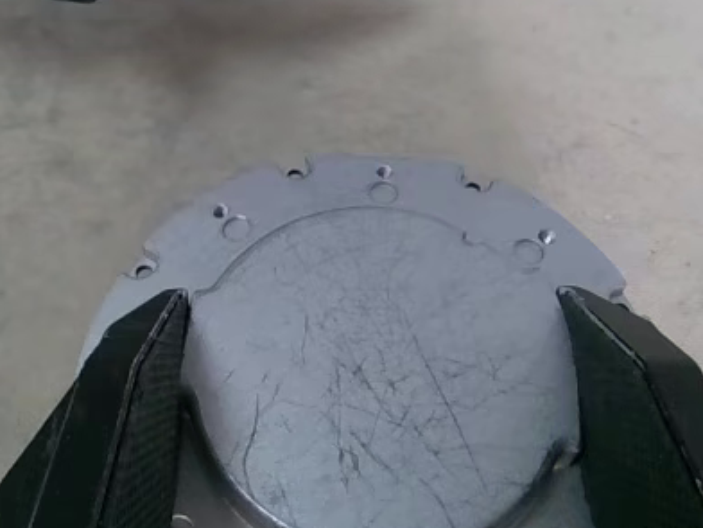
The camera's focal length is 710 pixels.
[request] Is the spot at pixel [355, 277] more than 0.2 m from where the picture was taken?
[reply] No.
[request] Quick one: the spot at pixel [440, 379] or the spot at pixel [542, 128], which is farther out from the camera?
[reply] The spot at pixel [542, 128].
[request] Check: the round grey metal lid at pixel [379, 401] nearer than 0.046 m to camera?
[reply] No.
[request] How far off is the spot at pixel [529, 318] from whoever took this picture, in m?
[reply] About 0.11 m.
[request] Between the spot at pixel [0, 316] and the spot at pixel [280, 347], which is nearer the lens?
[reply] The spot at pixel [280, 347].
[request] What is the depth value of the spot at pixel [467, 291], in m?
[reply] About 0.11 m.
